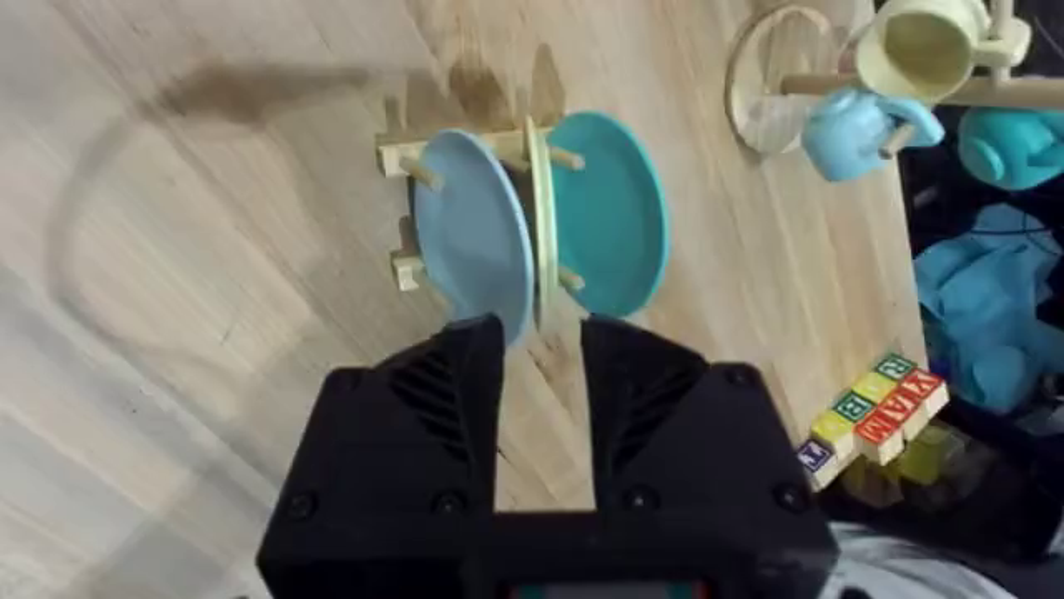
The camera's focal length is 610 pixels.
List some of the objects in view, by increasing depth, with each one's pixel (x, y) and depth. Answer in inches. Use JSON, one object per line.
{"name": "yellow plate", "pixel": [537, 148], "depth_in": 11.0}
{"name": "light blue plate", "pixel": [472, 233], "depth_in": 11.9}
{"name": "teal mug", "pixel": [1009, 150], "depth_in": 12.3}
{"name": "cream mug", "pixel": [923, 50], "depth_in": 12.6}
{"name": "teal plate", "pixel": [612, 227], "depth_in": 12.7}
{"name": "light blue mug", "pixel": [843, 135], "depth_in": 13.5}
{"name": "wooden mug tree", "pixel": [772, 80], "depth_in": 16.8}
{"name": "wooden letter block", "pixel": [880, 438], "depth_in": 22.5}
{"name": "wooden letter block", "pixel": [906, 410], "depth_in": 22.7}
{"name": "wooden letter block", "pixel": [920, 383], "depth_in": 23.2}
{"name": "wooden letter block", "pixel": [820, 465], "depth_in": 23.3}
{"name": "wooden letter block", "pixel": [833, 430], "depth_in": 23.5}
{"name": "wooden letter block", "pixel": [852, 406], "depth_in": 23.7}
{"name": "wooden letter block", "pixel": [873, 386], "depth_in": 23.9}
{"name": "wooden letter block", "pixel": [893, 366], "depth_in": 24.0}
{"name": "light blue cloth", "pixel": [980, 295], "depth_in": 73.6}

